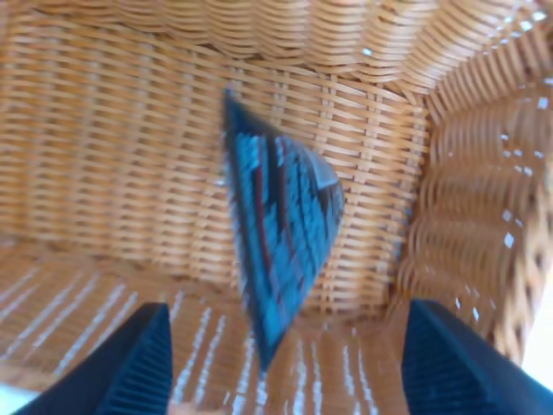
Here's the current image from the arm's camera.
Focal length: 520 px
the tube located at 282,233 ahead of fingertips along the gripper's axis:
2 in
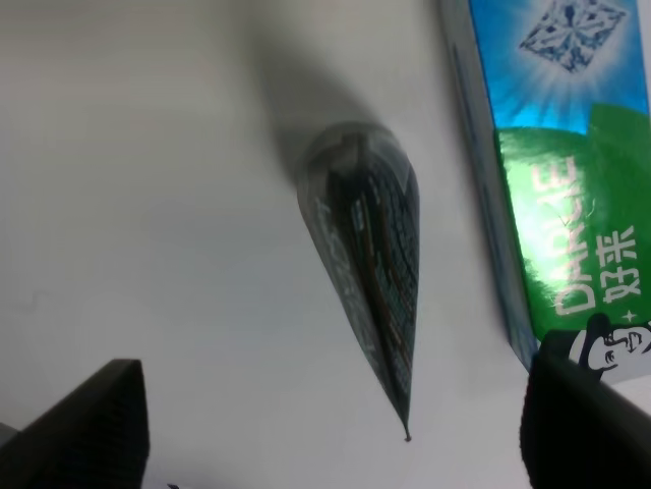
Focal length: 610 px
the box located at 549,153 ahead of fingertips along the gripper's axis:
5 in
